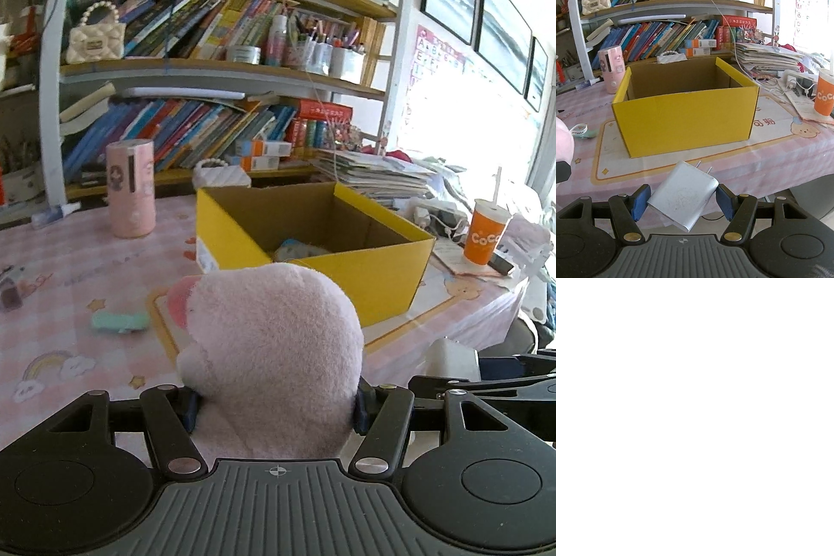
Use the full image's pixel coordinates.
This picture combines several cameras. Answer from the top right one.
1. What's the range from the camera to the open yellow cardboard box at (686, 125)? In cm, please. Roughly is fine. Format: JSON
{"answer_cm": 28}
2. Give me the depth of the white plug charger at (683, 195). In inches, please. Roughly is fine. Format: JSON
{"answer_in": 5}
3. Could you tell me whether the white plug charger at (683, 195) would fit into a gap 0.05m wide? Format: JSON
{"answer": true}
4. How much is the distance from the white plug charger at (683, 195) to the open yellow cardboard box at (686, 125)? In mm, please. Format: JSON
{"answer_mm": 173}
